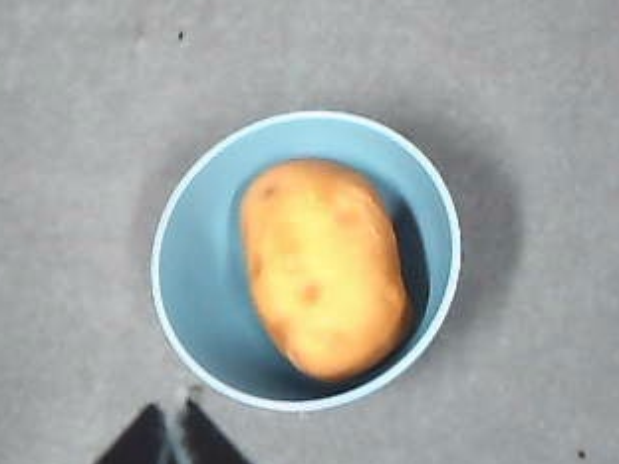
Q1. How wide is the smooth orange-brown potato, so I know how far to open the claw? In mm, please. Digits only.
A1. 59

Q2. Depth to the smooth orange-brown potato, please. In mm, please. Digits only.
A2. 336

